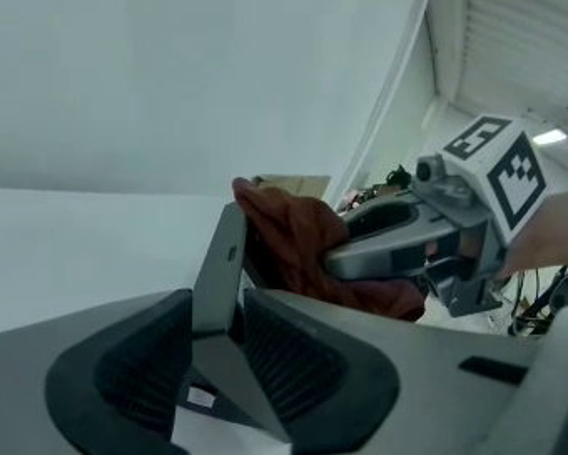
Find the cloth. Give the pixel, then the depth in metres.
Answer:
(299, 241), 0.192 metres

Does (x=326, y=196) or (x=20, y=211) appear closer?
(x=20, y=211)

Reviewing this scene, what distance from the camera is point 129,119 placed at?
0.34 m

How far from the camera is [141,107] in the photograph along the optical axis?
346mm

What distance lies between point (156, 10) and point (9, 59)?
0.23 m

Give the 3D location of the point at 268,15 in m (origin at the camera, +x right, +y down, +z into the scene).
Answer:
(-0.008, -0.445, 0.425)

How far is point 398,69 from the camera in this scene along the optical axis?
1.16 meters

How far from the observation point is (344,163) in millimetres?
1329

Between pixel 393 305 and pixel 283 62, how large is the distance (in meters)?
0.59

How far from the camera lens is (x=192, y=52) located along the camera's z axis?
355 mm

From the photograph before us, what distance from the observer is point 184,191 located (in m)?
0.56

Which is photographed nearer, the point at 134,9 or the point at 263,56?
the point at 134,9

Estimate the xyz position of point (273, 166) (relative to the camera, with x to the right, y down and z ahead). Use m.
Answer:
(-0.030, -0.194, 0.797)

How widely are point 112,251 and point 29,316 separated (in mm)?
114

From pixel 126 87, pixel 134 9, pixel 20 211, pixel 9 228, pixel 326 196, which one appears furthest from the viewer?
pixel 326 196

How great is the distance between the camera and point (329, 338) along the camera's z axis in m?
0.08

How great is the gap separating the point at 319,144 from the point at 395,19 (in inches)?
28.10

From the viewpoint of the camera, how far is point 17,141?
0.21 m
